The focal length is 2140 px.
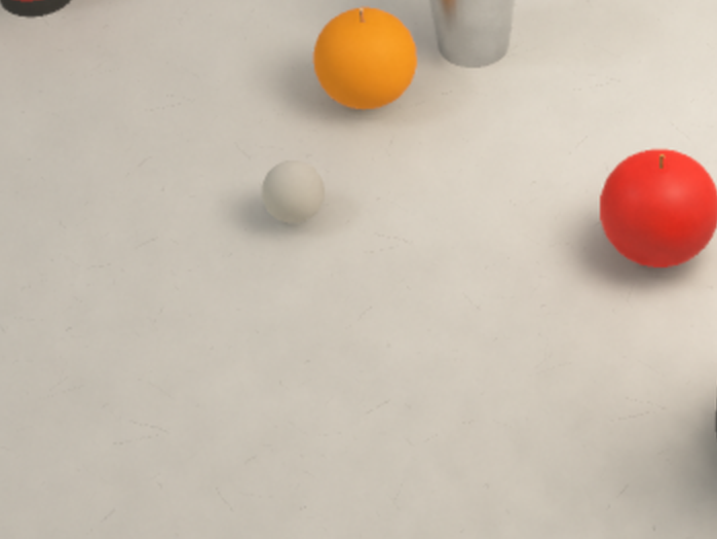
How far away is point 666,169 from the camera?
50.49 inches

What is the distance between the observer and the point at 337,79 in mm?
1401

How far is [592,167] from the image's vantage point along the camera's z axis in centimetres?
138.6

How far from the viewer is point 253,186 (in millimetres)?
1393

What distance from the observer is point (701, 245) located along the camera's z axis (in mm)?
1293

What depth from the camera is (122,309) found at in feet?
4.343

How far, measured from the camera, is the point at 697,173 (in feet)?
4.221

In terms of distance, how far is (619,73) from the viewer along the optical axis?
4.752 ft

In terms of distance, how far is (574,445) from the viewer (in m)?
1.228
